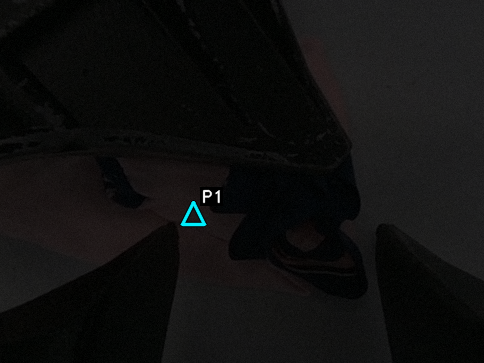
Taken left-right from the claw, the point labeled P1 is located 2.9 centimeters left.
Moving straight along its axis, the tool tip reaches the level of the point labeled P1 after 1.7 centimeters.
